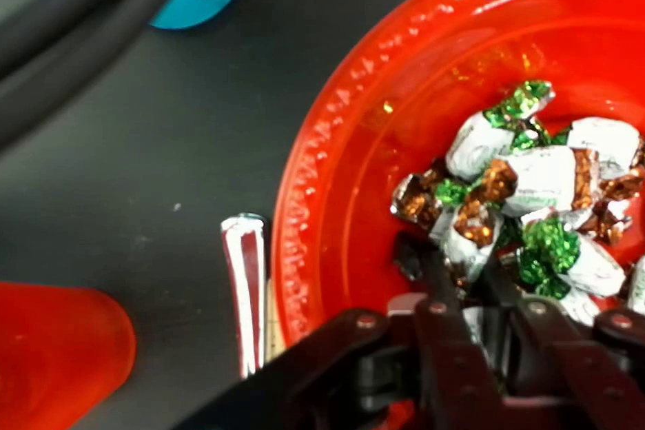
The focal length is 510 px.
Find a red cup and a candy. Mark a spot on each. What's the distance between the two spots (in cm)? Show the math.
Red cup: pixel (43, 338), depth ≈ 14.6 cm
Candy: pixel (606, 136), depth ≈ 16.0 cm
Difference in the image plane ≈ 18.0 cm
Depth difference = 16.0 - 14.6 = 1.4 cm
Total distance = sqrt(difference in the image plane^2 + depth difference^2) = sqrt(18.0^2 + 1.4^2) = 18.1 cm
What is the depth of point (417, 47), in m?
0.13
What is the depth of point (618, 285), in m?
0.16
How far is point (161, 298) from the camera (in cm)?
20.1
